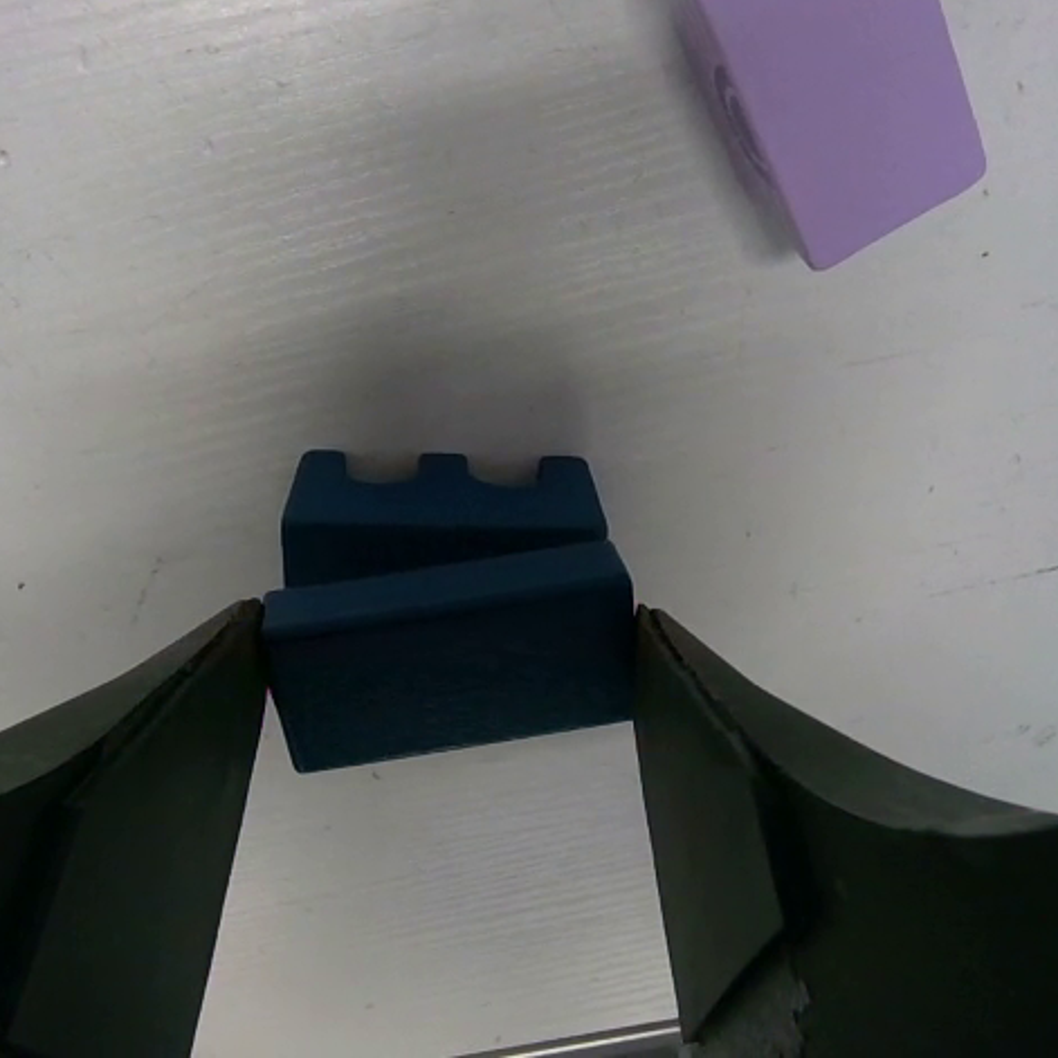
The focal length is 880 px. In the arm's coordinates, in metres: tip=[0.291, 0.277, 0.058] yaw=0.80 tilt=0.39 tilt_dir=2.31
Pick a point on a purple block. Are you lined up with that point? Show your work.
Purple block: pixel (832, 79)
Going straight down, the gripper lands at: (453, 630)
Offset right in the image ≈ 0.056 m
Offset up in the image ≈ 0.084 m
Image right, in the arm's axes = (cos(yaw), sin(yaw)) = (cos(0.80), sin(0.80)) = (0.697, 0.717)
Image up, in the arm's axes = (-sin(yaw), cos(yaw)) = (-0.717, 0.697)
Move = offset right · image right + offset up · image up = 0.056 · (0.697, 0.717) + 0.084 · (-0.717, 0.697) = (-0.021, 0.099) m
Target = tip + move = (0.291, 0.277) + (-0.021, 0.099) = (0.270, 0.376) m
Distance to move = √((-0.021)² + 0.099²) = 0.101 m
Lined up (within 0.02 m)? 0.101 ≥ 0.02, so no
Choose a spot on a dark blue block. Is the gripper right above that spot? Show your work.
Dark blue block: pixel (506, 648)
Going straight down, the gripper lands at: (453, 630)
Offset right in the image ≈ 0.009 m
Offset up in the image ≈ 0.001 m
Image right, in the arm's axes = (cos(yaw), sin(yaw)) = (cos(0.80), sin(0.80)) = (0.697, 0.717)
Image up, in the arm's axes = (-sin(yaw), cos(yaw)) = (-0.717, 0.697)
Move = offset right · image right + offset up · image up = 0.009 · (0.697, 0.717) + 0.001 · (-0.717, 0.697) = (0.006, 0.007) m
Target = tip + move = (0.291, 0.277) + (0.006, 0.007) = (0.297, 0.284) m
Distance to move = √(0.006² + 0.007²) = 0.009 m
Lined up (within 0.02 m)? 0.009 < 0.02, so yes
